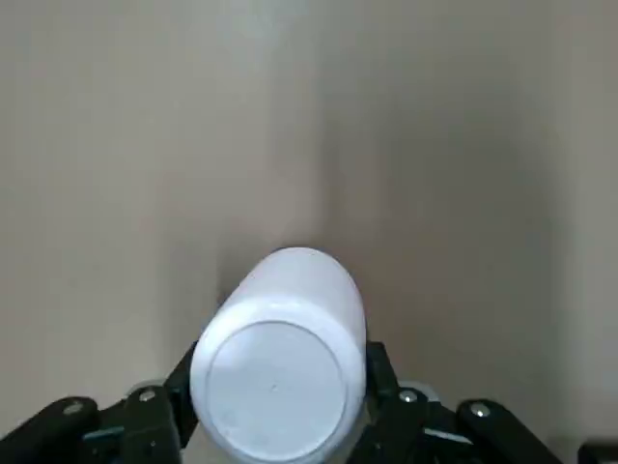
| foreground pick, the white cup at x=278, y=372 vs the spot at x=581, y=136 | The white cup at x=278, y=372 |
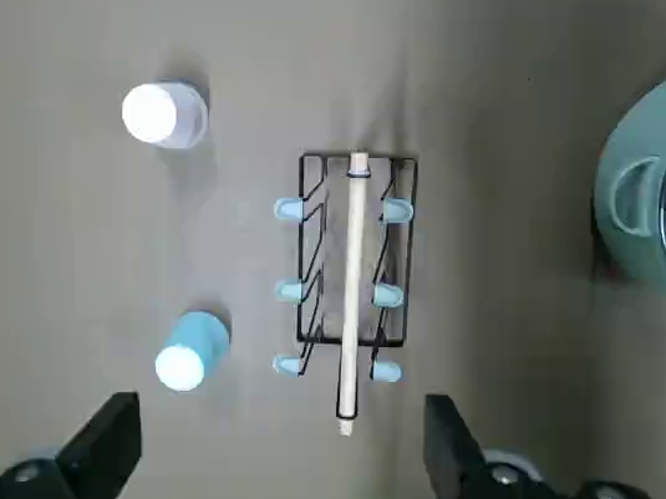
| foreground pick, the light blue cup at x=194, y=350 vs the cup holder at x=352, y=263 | The cup holder |
